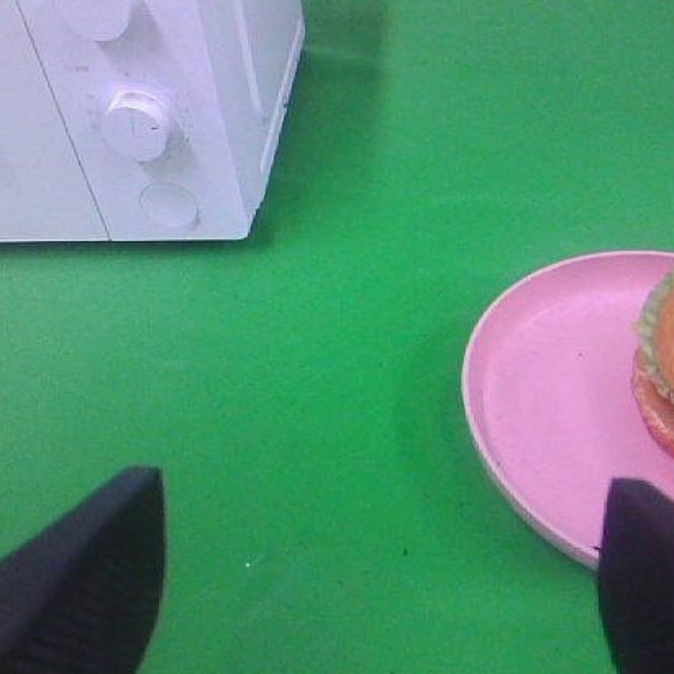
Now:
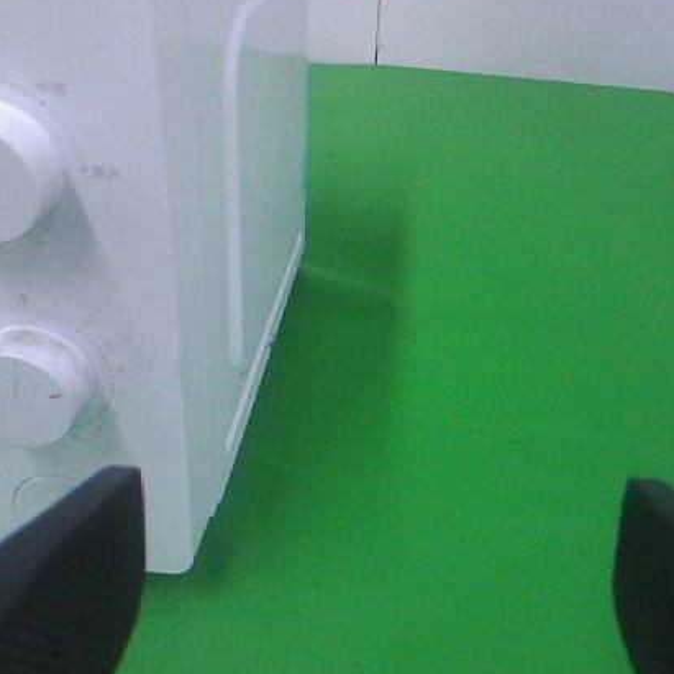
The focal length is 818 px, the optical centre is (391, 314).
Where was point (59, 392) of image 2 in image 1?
[157, 126]
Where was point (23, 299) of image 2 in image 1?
[127, 73]
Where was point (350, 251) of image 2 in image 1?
[342, 31]
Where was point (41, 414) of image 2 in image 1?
[149, 139]
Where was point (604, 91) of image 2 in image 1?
out of view
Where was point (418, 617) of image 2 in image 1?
[389, 253]
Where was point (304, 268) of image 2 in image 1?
[306, 49]
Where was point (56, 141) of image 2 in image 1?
out of view
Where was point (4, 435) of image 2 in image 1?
[131, 155]
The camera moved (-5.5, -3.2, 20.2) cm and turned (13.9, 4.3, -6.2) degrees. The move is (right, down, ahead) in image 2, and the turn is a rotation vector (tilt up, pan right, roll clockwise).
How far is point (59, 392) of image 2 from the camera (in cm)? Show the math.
Same point in image 1: (157, 126)
Lens distortion: small
Without the rotation = (157, 126) rotated by (-13.9, -4.3, 6.2) degrees = (108, 298)
Disparity in y = 298 - 392 = -94 px
Pixels from centre = 298 - 314 = -16 px
Depth = (focal length × move down - pixels from centre × move ahead) / disparity = (818 × (-3.2) - (-16) × 20.2) / (-94) = (-2617.6 - (-323.2)) / (-94) = -2294.4 / (-94) = 24.4 cm
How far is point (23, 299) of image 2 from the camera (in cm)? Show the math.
Same point in image 1: (127, 73)
Lens distortion: small
Without the rotation = (127, 73) rotated by (-13.9, -4.3, 6.2) degrees = (88, 245)
Disparity in x = 88 - 23 = 65 px
Pixels from centre = 88 - 391 = -303 px
Depth = (focal length × move right - pixels from centre × move ahead) / disparity = (818 × (-5.5) - (-303) × 20.2) / 65 = (-4499 - (-6120.6)) / 65 = 1621.6 / 65 = 24.9 cm
